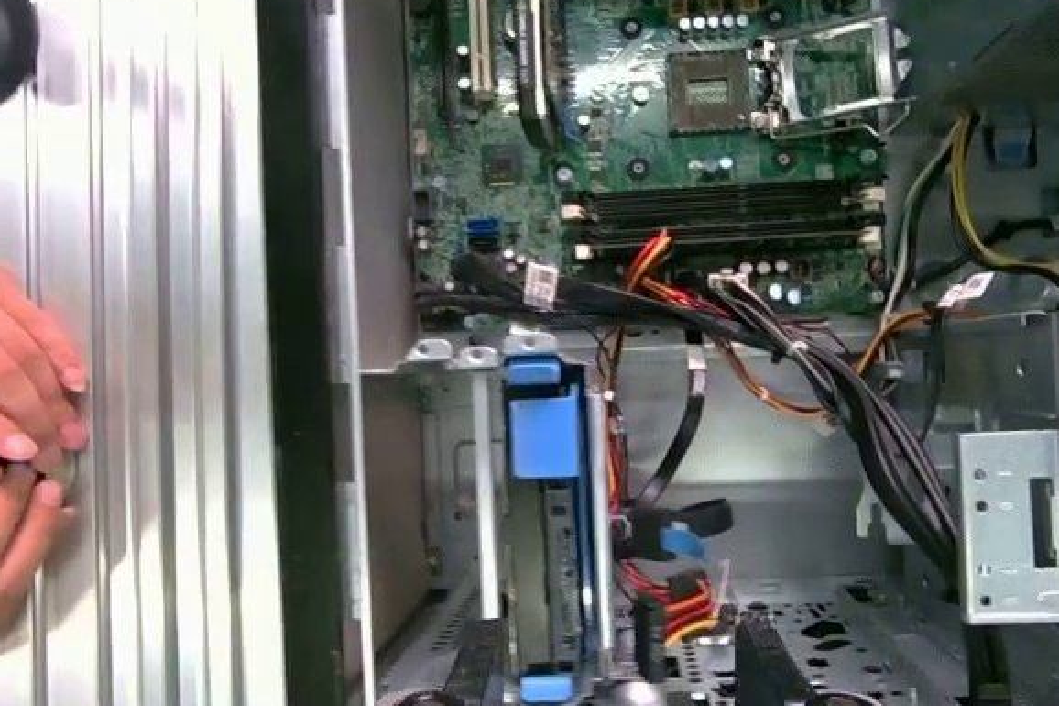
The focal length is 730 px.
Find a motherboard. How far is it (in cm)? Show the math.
Pixel: (629, 77)
Edges: (411, 113), (874, 113)
Size in pixels = 874 - 411 = 463 px
True size: about 23.8 cm
Depth = focal length * true size / size in pixels = 730 * 23.8 / 463 = 37.5 cm
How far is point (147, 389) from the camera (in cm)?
41.3
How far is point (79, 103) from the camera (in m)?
0.42
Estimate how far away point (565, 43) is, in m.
0.36
